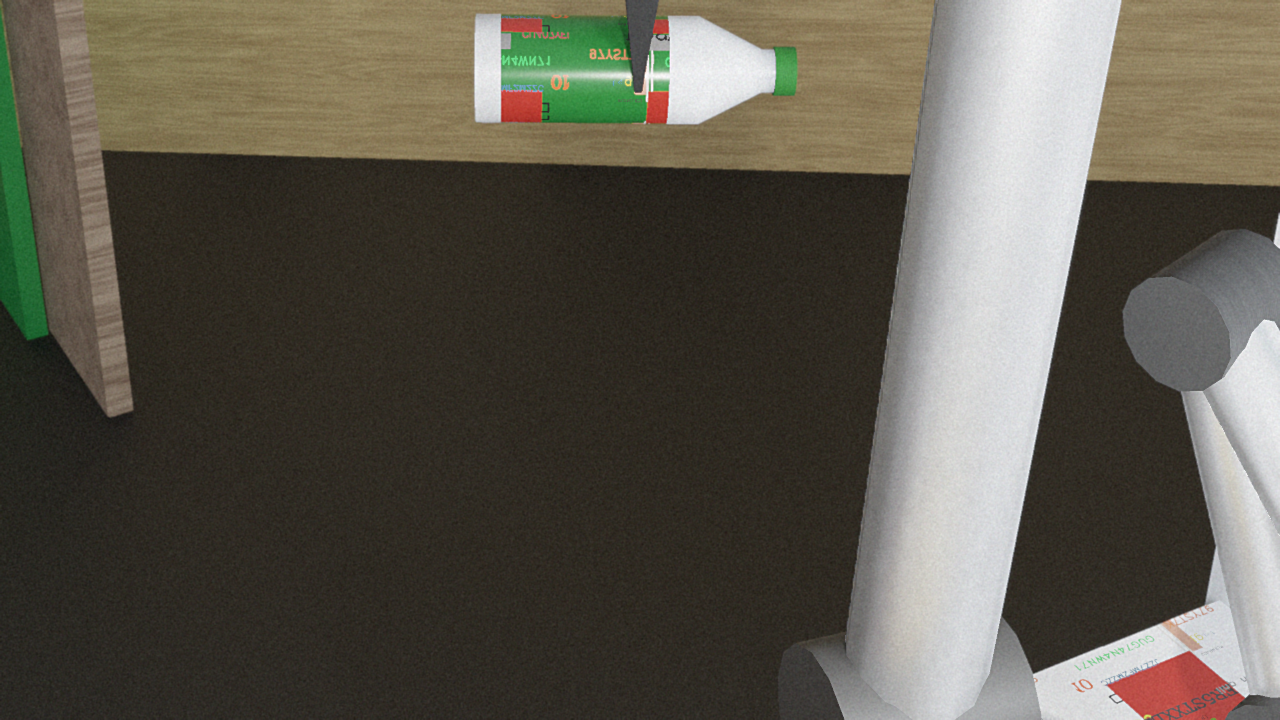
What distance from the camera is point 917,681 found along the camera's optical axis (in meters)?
1.11

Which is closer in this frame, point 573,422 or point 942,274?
point 942,274

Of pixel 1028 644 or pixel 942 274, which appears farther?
pixel 1028 644

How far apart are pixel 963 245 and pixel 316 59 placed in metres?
3.11

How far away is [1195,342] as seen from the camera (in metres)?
1.11

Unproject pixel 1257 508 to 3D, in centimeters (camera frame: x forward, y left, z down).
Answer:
(113.7, -30.4, 7.3)

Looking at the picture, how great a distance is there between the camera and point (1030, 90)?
0.91 m

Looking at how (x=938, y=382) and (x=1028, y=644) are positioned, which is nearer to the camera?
(x=938, y=382)

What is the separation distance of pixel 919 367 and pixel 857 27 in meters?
2.95

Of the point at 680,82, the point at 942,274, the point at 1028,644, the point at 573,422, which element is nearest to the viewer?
the point at 942,274

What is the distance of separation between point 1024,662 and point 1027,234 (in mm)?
284

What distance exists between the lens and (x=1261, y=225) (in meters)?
3.91

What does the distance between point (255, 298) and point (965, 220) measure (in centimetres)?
280.5

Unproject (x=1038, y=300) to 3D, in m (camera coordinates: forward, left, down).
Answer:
(0.980, -0.169, -0.025)

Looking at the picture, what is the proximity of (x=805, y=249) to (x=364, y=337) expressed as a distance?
75.6cm

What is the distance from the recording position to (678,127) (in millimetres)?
4006

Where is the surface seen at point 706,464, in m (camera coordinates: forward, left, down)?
(3.296, -0.095, 0.149)

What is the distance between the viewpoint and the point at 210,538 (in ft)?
10.28

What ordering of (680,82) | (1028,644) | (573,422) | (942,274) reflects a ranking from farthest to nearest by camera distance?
(573,422)
(1028,644)
(680,82)
(942,274)

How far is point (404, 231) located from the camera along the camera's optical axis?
384.3 cm

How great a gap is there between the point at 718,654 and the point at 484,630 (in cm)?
30.4

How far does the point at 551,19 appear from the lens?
1382 millimetres

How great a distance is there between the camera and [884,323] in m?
3.62
